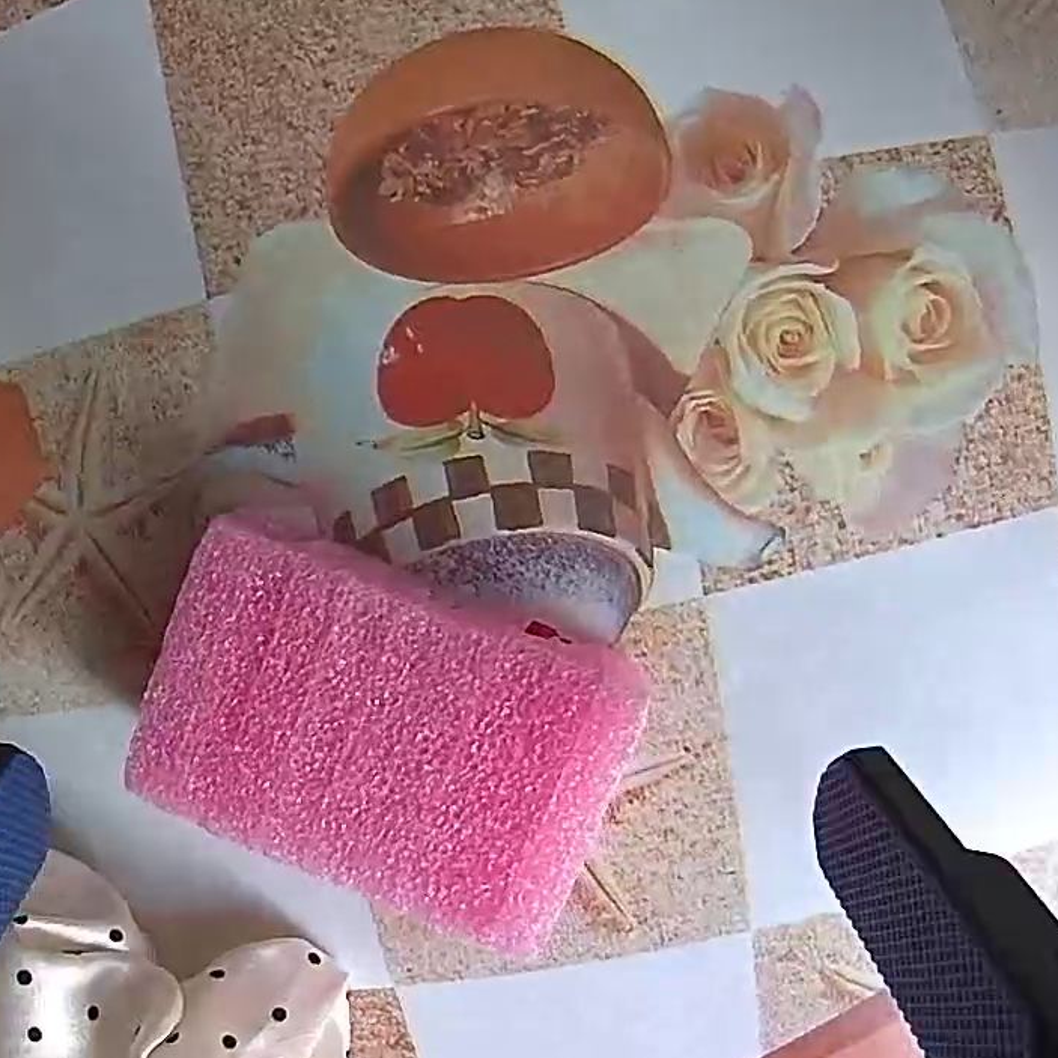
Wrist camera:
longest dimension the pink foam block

About 6.8 centimetres

